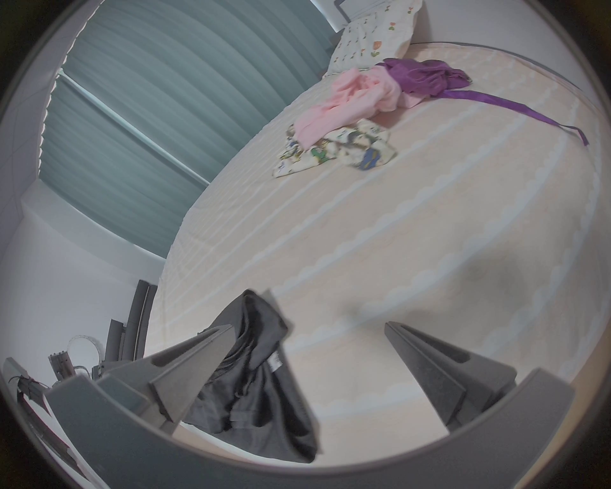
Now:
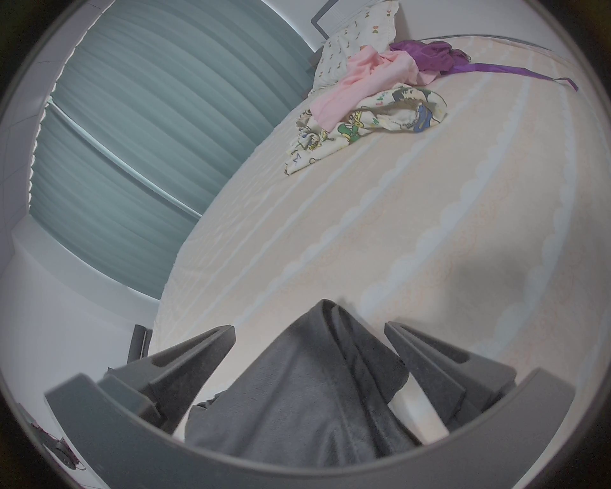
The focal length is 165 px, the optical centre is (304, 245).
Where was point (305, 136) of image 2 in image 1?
[292, 146]
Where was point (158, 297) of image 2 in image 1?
[165, 256]
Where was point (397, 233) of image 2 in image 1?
[311, 252]
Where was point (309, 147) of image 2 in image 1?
[295, 154]
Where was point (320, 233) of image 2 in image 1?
[277, 237]
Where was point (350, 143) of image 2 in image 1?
[320, 164]
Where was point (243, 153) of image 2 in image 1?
[253, 127]
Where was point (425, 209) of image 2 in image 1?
[331, 240]
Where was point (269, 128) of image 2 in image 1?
[281, 105]
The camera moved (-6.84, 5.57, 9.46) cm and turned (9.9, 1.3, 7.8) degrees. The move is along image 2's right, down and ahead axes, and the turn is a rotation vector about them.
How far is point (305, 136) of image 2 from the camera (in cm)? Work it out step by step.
Same point in image 1: (292, 146)
Lens distortion: too large to triangulate
Depth by eye ~ 30.3 cm
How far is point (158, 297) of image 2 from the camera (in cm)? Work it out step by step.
Same point in image 1: (165, 256)
Lens distortion: too large to triangulate
Depth by eye ~ 177.6 cm
